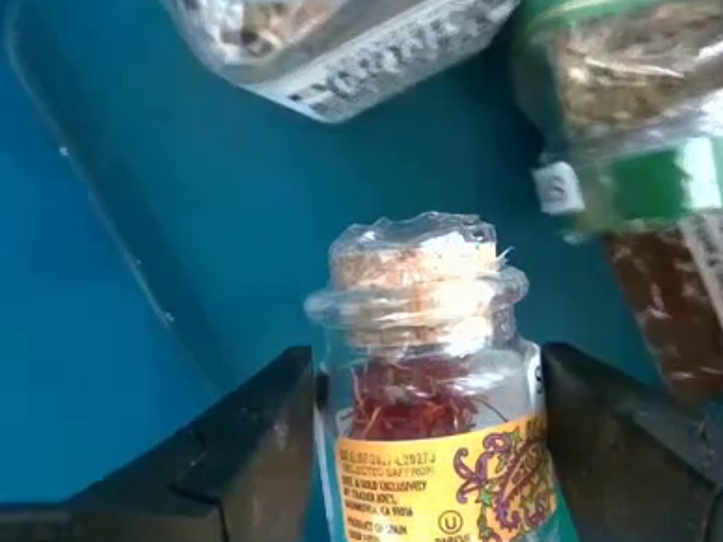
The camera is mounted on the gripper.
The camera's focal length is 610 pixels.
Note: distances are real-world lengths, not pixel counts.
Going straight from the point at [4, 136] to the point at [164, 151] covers 33 millimetres.
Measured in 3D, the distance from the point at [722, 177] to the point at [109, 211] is 131 millimetres.
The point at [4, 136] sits 132 millimetres from the camera.
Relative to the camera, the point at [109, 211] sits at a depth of 150 millimetres.
